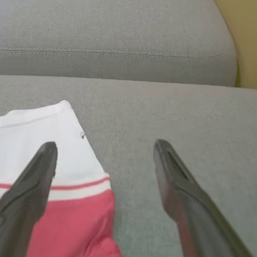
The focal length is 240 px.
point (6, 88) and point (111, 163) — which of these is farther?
point (6, 88)

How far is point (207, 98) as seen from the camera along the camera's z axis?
32.2 cm

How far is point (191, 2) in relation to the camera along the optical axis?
53.2 cm

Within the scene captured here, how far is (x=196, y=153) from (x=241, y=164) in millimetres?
44

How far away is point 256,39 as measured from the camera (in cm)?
46.2

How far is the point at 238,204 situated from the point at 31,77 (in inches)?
11.50

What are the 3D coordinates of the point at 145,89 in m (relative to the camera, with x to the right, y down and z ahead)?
(0.022, -0.052, 0.324)

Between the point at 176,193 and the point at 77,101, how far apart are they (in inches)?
8.85

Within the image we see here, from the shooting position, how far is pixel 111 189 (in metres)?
0.20

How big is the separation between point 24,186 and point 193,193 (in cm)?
5.7

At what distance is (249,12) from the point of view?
48.5 cm

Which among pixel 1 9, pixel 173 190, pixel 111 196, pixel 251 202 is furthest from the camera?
pixel 1 9

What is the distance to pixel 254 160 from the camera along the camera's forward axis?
0.25 meters

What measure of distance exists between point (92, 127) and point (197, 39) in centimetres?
30.6

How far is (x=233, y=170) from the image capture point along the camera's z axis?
240 millimetres

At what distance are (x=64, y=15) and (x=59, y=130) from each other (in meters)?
0.31

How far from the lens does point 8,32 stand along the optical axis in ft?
1.40

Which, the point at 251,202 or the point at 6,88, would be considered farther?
the point at 6,88

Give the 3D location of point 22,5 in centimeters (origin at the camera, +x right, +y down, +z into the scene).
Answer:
(-22.0, -25.6, 47.3)

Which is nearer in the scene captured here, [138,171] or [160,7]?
[138,171]

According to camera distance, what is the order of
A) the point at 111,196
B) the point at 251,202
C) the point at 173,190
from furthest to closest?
the point at 251,202 → the point at 111,196 → the point at 173,190

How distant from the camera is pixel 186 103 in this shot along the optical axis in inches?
12.14

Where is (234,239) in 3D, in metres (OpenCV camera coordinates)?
(0.028, 0.030, 0.066)
